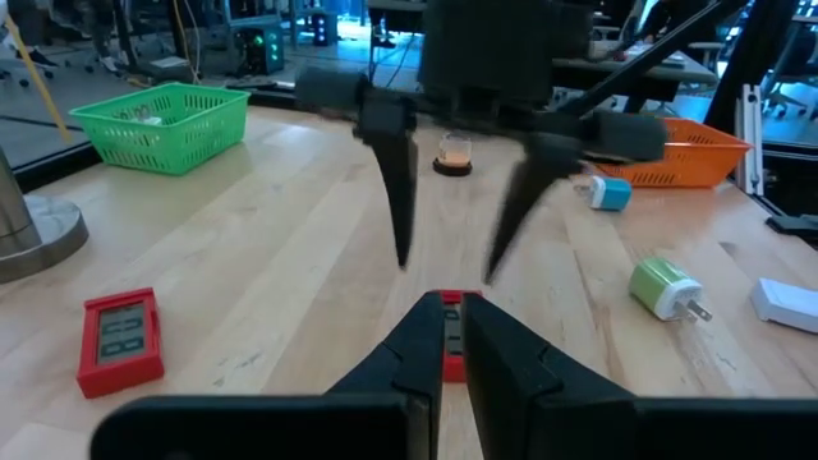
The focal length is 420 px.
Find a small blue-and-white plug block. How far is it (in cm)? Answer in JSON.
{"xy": [609, 193], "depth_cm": 40.7}
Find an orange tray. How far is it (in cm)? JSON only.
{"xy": [706, 152], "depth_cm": 45.5}
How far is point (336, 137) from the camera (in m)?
0.56
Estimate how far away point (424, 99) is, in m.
0.21
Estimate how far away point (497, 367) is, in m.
0.07
